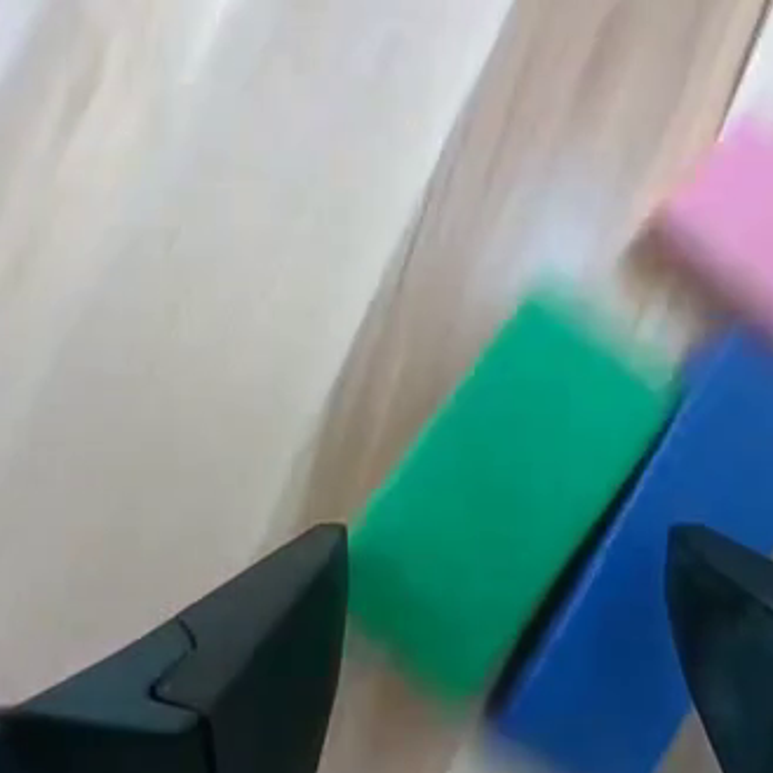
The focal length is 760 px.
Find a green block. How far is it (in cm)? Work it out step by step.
Position in the image: (492, 501)
Endpoints: (390, 649), (607, 328)
Apparent size = √((607 - 390)² + (649 - 328)²) = 387 px
True size ≈ 5.8 cm
Distance = focal length · true size / apparent size = 760 · 5.8 / 387 = 11.4 cm
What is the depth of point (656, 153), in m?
0.134
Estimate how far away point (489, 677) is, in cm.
11.3
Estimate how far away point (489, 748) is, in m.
0.123
